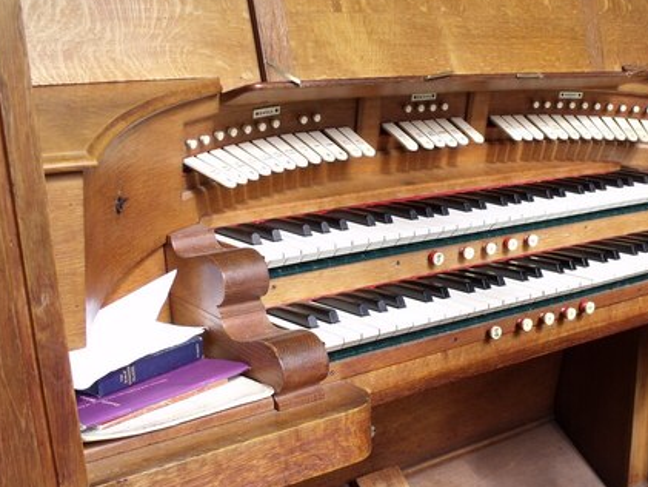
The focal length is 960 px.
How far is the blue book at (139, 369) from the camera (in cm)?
141.5
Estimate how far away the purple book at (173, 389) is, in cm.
138.4
